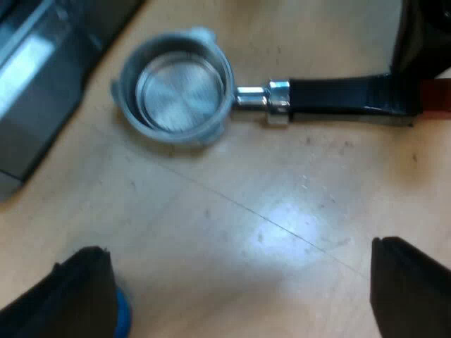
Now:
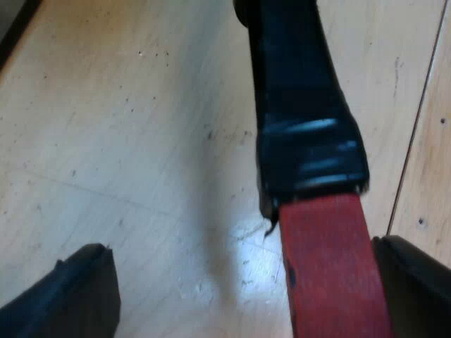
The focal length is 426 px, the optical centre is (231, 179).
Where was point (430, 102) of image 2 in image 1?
out of view
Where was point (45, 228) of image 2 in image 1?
[136, 205]
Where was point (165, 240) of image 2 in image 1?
[248, 240]
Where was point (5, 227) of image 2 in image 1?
[100, 197]
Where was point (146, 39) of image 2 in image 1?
[261, 27]
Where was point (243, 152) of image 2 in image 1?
[341, 163]
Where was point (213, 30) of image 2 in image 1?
[332, 26]
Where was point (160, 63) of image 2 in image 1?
[271, 55]
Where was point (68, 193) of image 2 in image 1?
[162, 175]
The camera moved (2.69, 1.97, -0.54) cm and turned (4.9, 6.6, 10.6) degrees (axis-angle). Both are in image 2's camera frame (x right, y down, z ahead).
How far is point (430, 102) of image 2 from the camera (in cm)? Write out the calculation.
Match in image 1: out of view, so can't triangulate
Depth ≈ 28.1 cm
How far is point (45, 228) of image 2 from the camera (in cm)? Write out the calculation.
Match in image 1: (136, 205)
Lens distortion: small
Without the rotation = (136, 205) rotated by (-4.9, -6.6, -10.6) degrees = (92, 266)
Parallax in x = 92 − 45 = 47 px
Pixels from centre = 92 − 231 = -139 px
Depth = (focal length × move right − pixels from centre × move ahead) / parallax = (426 × 2.69 − (-139) × (-0.54)) / 47 = (1145.94 − 75.06) / 47 = 1070.88 / 47 = 22.8 cm
